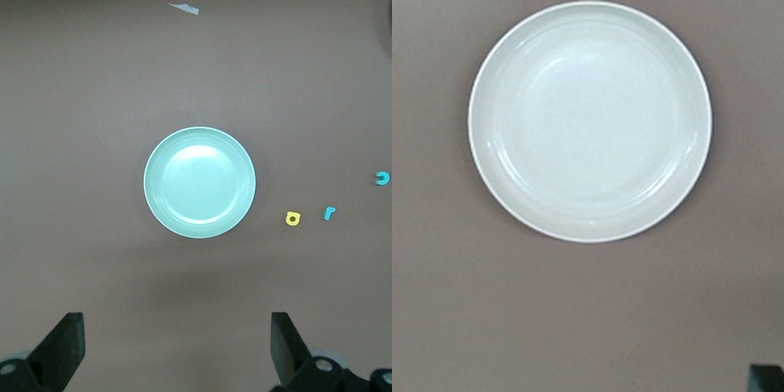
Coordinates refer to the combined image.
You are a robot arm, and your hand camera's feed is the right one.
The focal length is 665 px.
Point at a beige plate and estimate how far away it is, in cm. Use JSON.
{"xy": [589, 122], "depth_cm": 56.0}
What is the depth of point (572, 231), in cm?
56.1
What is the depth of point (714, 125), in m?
0.564
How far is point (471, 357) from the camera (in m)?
0.592
